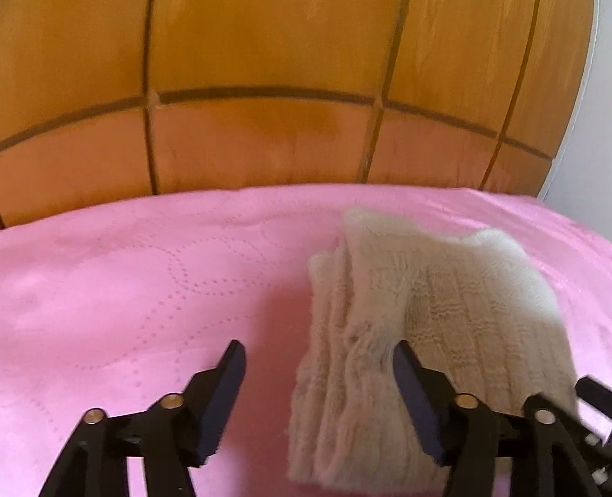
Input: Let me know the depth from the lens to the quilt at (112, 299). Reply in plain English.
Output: From where the picture was taken, the quilt at (112, 299) is about 22.7 cm away.
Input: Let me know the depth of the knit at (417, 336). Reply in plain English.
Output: From the lens, the knit at (417, 336) is about 14.2 cm away.
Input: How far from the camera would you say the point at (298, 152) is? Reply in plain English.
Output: The distance from the camera to the point at (298, 152) is 48.0 cm.
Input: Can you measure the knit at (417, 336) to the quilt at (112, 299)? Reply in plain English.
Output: In the real scene, the knit at (417, 336) and the quilt at (112, 299) are separated by 26.3 cm, point to point.
